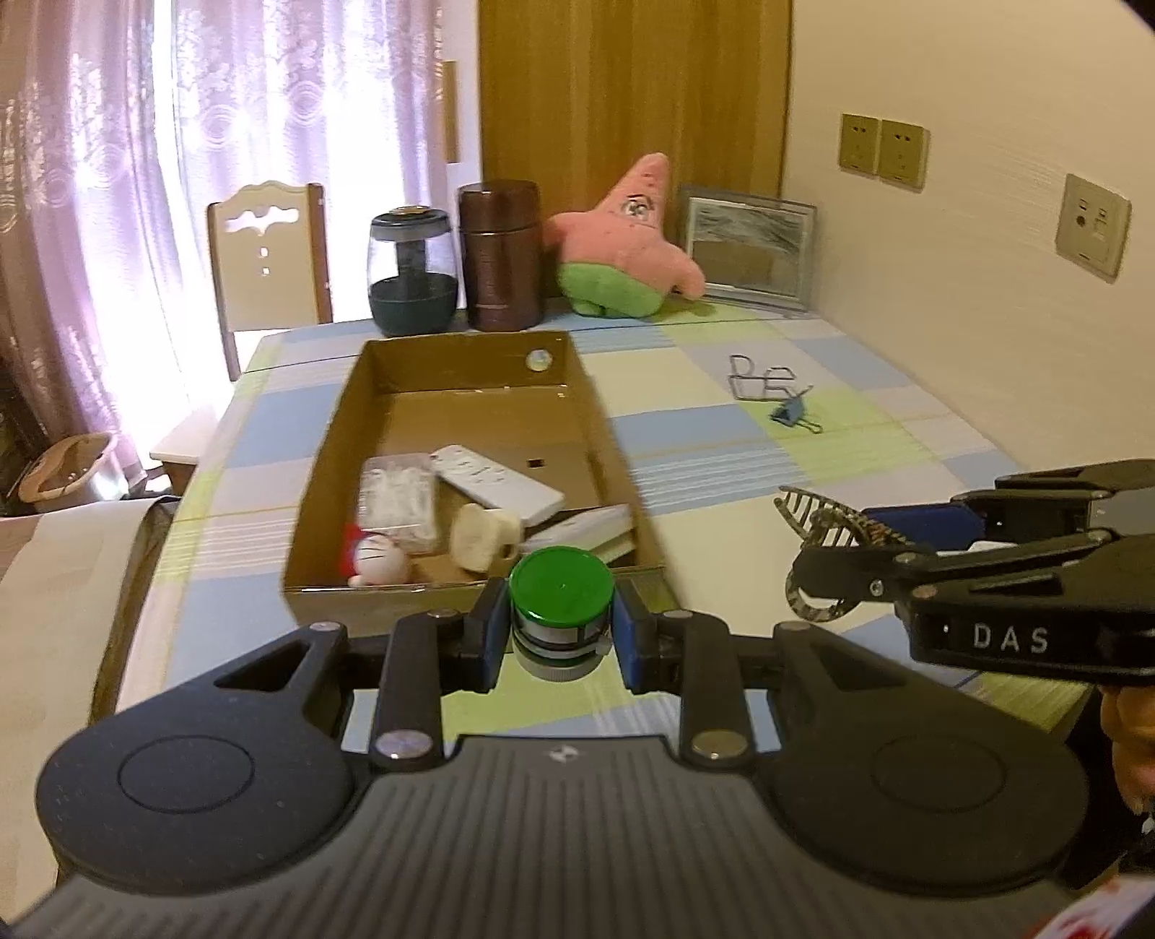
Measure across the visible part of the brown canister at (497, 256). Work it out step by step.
Real size ≈ 10.6 cm
Edge pixels: (461, 258), (542, 254)
Size in the image = √((542 − 461)² + (258 − 254)²) = 81 px
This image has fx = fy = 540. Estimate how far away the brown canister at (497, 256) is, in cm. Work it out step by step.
Distance from the camera = focal length × real size ÷ size in the image = 540 × 10.6 ÷ 81 = 70.7 cm
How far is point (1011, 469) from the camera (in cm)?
45.1
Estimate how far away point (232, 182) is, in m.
1.181
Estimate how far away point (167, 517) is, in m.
0.848
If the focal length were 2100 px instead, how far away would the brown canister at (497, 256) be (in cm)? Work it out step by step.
Distance from the camera = focal length × real size ÷ size in the image = 2100 × 10.6 ÷ 81 = 274.8 cm
